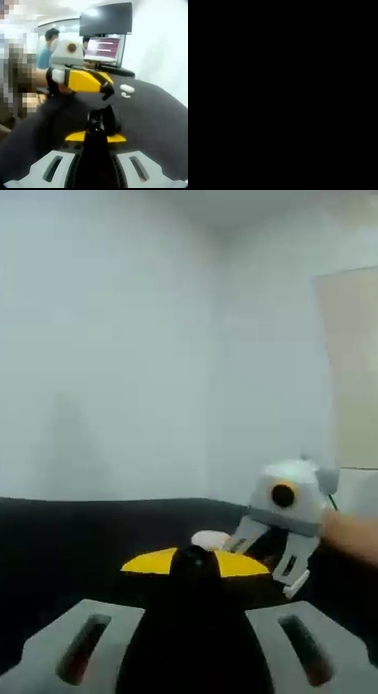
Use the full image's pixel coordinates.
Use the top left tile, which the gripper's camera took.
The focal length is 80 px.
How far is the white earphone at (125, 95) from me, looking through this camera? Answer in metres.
0.284

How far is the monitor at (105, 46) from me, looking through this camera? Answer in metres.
0.715

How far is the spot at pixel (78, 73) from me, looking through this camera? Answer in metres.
0.103

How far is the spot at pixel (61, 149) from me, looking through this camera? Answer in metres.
0.065

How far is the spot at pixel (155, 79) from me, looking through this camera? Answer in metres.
0.698

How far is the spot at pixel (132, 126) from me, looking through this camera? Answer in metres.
0.142

